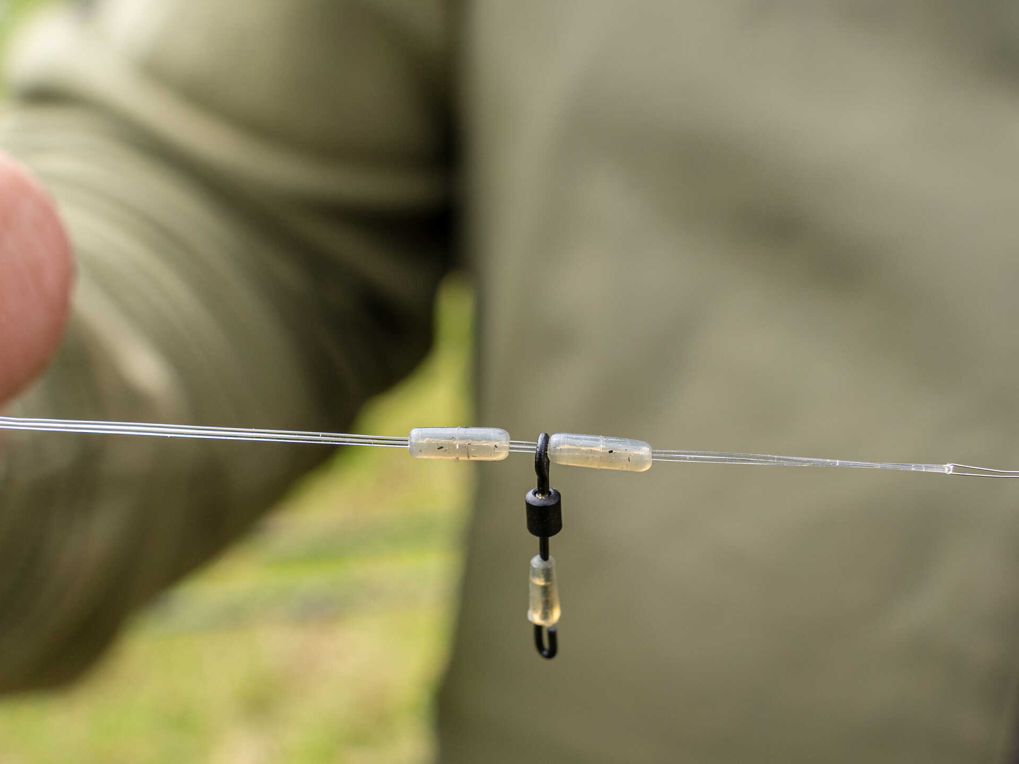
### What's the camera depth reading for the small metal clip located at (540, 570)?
8.1 cm

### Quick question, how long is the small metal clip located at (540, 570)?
1.3 cm

